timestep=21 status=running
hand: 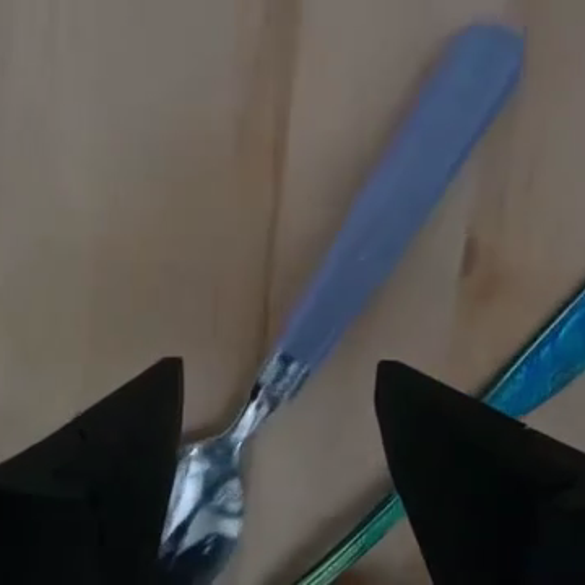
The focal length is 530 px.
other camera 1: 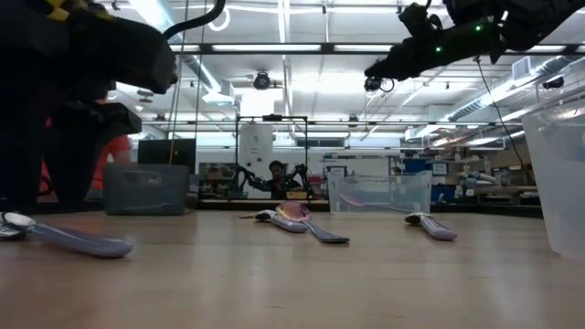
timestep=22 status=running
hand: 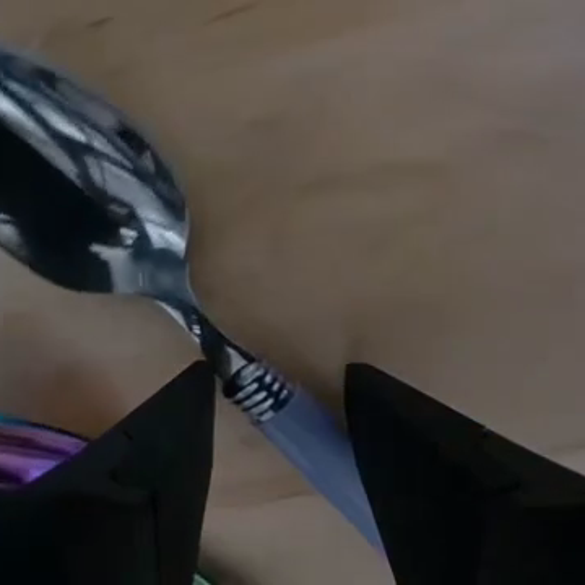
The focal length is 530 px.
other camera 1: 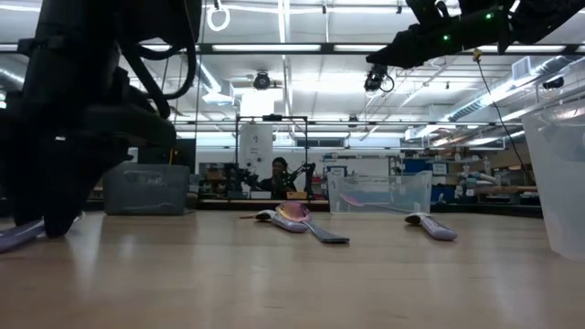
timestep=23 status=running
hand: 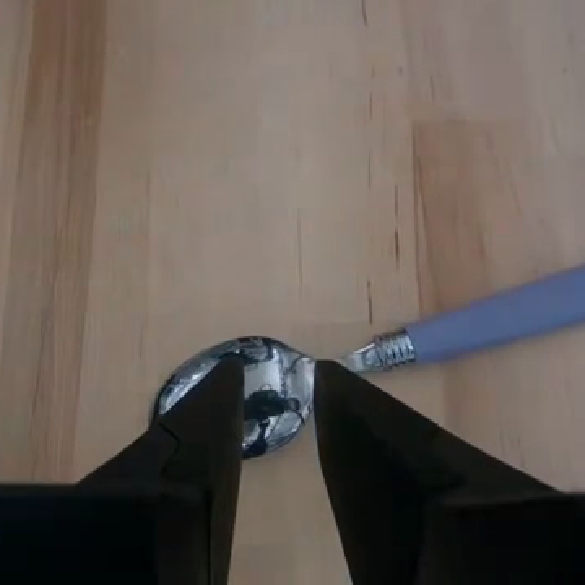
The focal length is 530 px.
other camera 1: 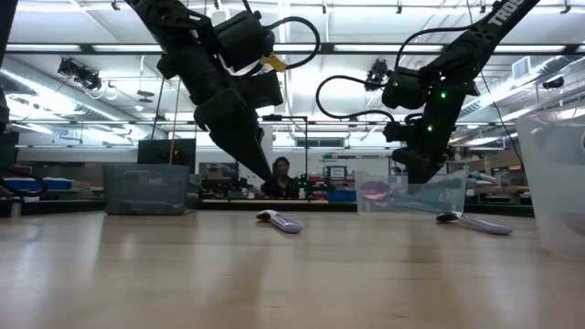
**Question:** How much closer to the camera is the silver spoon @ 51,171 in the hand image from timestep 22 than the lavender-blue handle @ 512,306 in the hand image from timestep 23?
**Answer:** 7.9 centimetres

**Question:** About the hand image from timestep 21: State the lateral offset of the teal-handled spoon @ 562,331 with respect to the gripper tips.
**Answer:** Right by 7.3 centimetres

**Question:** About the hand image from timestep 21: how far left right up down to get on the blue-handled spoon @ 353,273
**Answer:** Right by 1.7 centimetres, up by 1.7 centimetres

